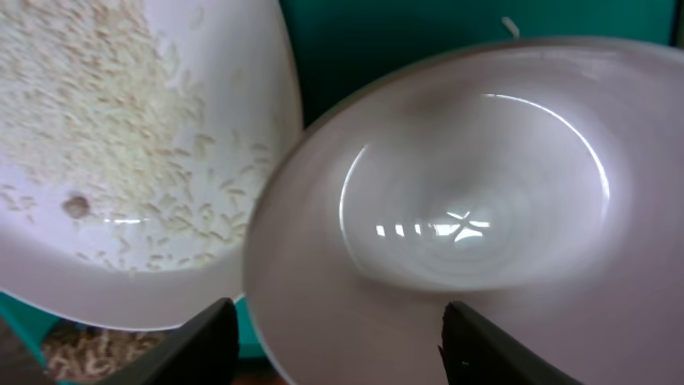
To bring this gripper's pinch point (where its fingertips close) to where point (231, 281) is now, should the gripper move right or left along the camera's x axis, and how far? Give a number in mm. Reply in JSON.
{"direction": "left", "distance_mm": 43}

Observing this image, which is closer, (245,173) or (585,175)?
(585,175)

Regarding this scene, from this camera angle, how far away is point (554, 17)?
0.093 metres

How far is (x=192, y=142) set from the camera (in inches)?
4.78

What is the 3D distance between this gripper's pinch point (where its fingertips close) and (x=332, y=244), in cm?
2.7

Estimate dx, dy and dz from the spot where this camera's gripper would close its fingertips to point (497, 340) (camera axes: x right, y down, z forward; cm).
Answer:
(3.2, -0.5, -2.6)

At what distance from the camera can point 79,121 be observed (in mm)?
122

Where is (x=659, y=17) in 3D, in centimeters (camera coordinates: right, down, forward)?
(8.3, -4.4, 8.9)

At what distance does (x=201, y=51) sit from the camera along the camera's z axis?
107 millimetres

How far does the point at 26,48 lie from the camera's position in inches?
4.36

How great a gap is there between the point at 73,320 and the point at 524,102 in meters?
0.195

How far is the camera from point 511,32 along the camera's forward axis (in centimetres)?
9.6

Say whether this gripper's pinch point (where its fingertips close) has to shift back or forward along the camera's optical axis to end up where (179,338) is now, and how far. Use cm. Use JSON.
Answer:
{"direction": "back", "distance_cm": 2.5}

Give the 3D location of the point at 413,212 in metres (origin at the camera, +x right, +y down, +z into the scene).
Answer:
(0.025, 0.007, 0.115)

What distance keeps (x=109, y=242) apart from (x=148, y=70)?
0.274ft

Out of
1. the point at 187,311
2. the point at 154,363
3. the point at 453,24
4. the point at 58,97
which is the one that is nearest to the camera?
the point at 154,363

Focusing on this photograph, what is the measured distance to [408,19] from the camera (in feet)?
0.323

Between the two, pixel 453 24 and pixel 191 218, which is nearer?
pixel 453 24

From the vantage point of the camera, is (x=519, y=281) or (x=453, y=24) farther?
(x=519, y=281)

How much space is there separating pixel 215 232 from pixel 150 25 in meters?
0.075

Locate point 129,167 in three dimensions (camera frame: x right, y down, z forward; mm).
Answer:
(-79, -9, 130)

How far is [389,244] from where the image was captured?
121 mm

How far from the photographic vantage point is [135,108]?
117 millimetres

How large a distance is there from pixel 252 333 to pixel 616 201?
154 mm

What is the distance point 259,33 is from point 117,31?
46mm

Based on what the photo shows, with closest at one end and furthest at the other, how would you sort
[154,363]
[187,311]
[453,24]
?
[154,363]
[453,24]
[187,311]

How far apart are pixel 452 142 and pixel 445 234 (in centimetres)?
3.3
